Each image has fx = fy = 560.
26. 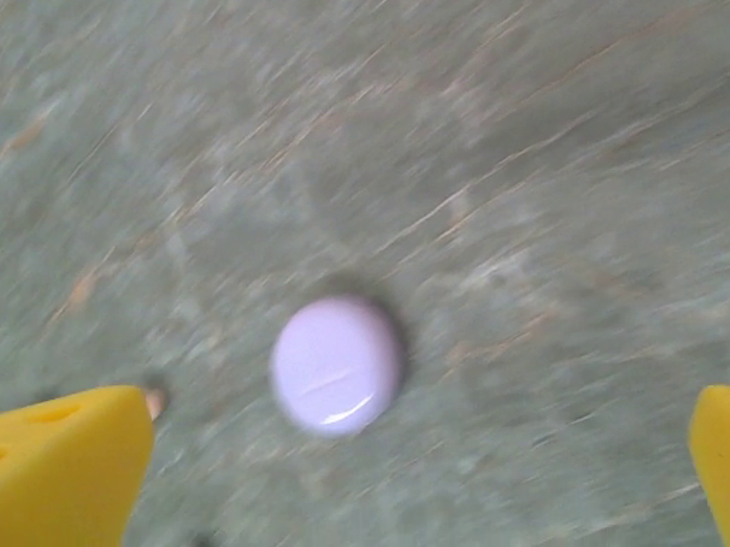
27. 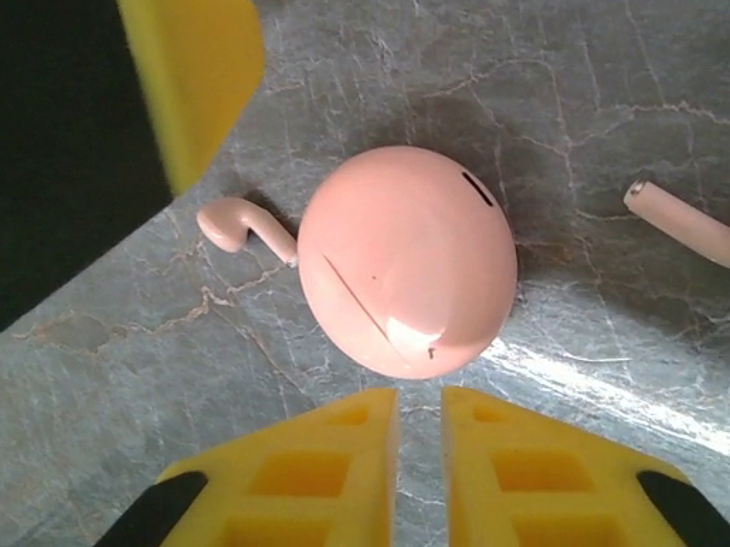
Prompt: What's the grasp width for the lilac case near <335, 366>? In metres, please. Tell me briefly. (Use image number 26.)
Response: 0.052 m, roughly.

